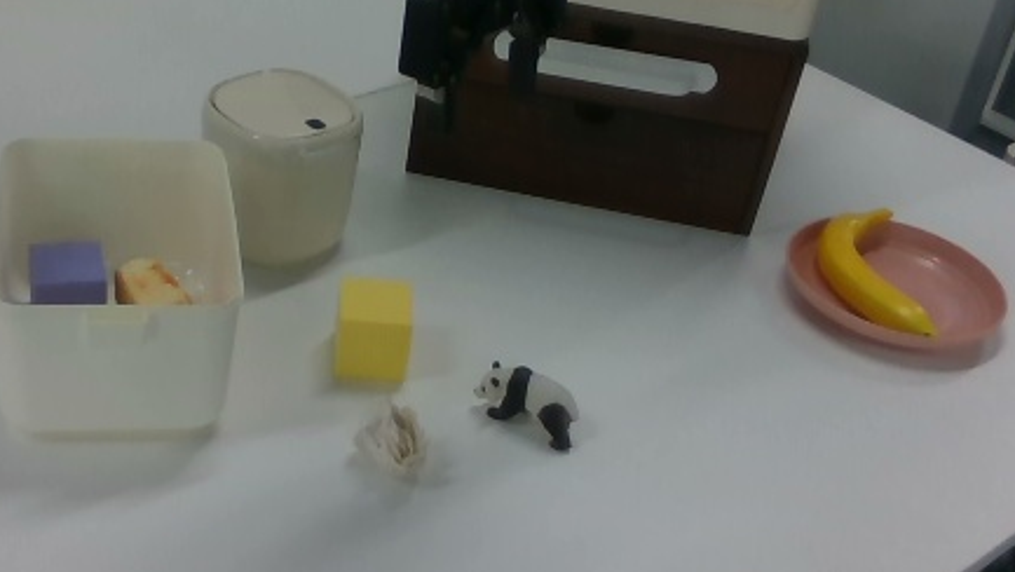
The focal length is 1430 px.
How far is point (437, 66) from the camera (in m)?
0.92
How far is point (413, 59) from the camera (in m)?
0.93
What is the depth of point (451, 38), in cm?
93.9
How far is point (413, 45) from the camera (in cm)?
93.1
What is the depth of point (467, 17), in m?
0.93
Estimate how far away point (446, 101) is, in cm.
94.9
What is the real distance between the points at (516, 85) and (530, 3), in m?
0.08
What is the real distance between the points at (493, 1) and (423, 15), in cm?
5.3
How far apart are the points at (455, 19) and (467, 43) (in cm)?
2.4
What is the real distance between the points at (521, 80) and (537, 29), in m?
0.04
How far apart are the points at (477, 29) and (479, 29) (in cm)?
0.3
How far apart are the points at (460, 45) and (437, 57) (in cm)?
2.3
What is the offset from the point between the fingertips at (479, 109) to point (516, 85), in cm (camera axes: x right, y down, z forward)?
3.0, -1.9, 2.6
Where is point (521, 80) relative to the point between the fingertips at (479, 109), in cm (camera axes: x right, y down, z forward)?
3.2, -2.2, 2.1
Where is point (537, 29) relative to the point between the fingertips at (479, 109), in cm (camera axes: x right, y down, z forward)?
4.0, -5.5, -0.8
